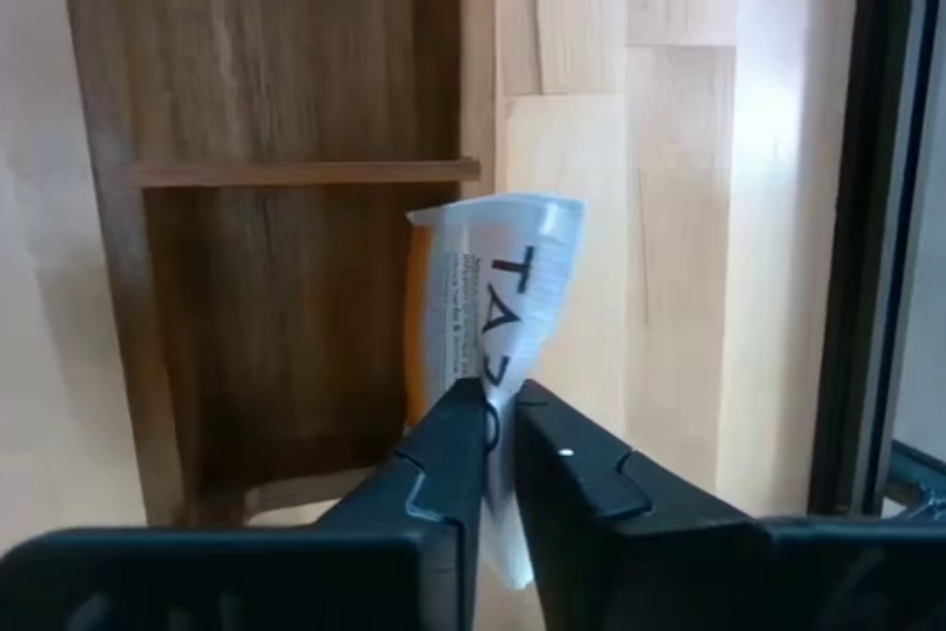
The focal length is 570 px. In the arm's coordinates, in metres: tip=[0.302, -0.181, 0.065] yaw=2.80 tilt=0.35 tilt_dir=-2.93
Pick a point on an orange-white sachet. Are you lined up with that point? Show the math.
Orange-white sachet: pixel (491, 298)
Going straight down, the gripper lands at: (416, 332)
Offset right in the image ≈ -0.006 m (as if seen from straight overhead; perspective puts the point's pixel right of the landing spot)
Offset up in the image ≈ 0.022 m
Image right, in the arm's axes = (cos(yaw), sin(yaw)) = (cos(2.80), sin(2.80)) = (-0.942, 0.335)
Image up, in the arm's axes = (-sin(yaw), cos(yaw)) = (-0.335, -0.942)
Move = offset right * image right + offset up * image up = -0.006 * (-0.942, 0.335) + 0.022 * (-0.335, -0.942) = (-0.002, -0.023) m
Target = tip + move = (0.302, -0.181) + (-0.002, -0.023) = (0.300, -0.204) m
Distance to move = sqrt((-0.002)^2 + (-0.023)^2) = 0.023 m
Lined up (within 0.02 m)? 0.023 >= 0.02, so no
